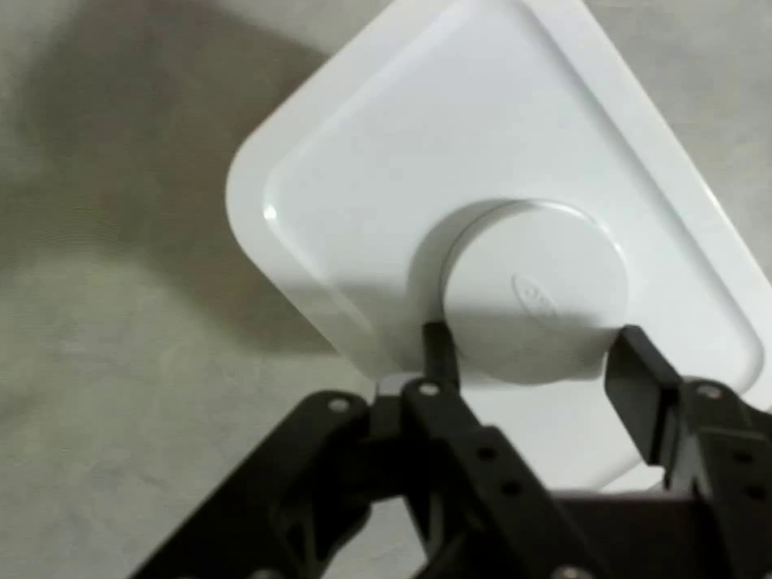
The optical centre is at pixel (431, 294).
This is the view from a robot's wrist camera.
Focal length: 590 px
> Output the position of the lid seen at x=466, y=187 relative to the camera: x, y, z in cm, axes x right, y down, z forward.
[0.9, -2.9, 15.9]
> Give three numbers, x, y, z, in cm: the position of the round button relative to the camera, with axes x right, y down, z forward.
[2.7, -0.6, 15.7]
